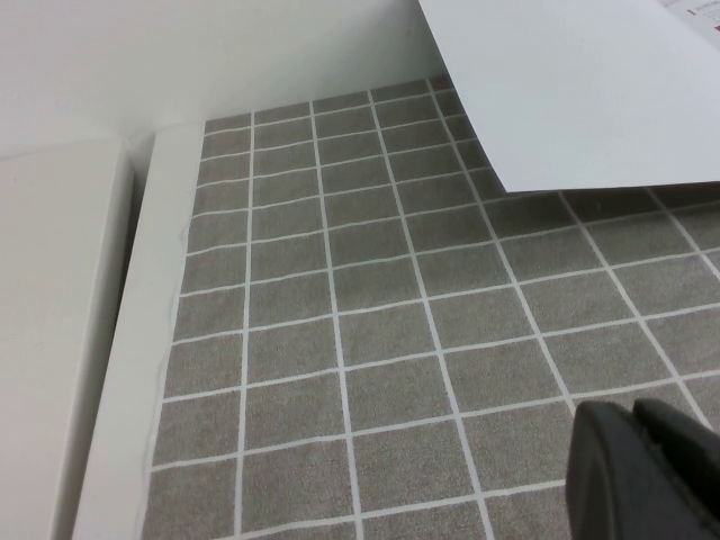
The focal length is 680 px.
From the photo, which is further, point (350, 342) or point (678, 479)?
point (350, 342)

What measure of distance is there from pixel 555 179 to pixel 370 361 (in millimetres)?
141

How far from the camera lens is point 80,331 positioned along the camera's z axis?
1.347ft

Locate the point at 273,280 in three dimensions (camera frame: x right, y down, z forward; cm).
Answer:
(-5.0, 0.1, 41.6)

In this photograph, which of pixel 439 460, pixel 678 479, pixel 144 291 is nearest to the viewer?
pixel 678 479

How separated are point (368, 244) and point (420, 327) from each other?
0.09 m

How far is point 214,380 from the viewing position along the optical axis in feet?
1.18

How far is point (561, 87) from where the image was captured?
0.45 meters

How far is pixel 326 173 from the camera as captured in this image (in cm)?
50.4

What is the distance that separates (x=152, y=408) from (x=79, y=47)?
1.044 feet

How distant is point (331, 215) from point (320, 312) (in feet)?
0.32

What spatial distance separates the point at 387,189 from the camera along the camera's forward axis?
1.557 ft

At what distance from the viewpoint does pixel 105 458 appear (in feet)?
1.09

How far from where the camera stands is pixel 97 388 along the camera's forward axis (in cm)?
38.8

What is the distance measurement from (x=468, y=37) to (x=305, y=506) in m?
0.36

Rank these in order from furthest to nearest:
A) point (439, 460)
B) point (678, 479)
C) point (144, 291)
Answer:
point (144, 291)
point (439, 460)
point (678, 479)

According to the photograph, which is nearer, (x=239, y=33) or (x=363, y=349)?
(x=363, y=349)

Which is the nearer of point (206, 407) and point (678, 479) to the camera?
point (678, 479)

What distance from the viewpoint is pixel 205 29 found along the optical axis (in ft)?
1.73

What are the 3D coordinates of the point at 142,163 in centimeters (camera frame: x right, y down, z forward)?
(-18.7, -10.2, 59.7)

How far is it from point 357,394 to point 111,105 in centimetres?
36.2

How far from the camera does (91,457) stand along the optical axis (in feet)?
1.10

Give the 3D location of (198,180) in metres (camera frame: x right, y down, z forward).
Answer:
(-0.122, -0.077, 0.527)
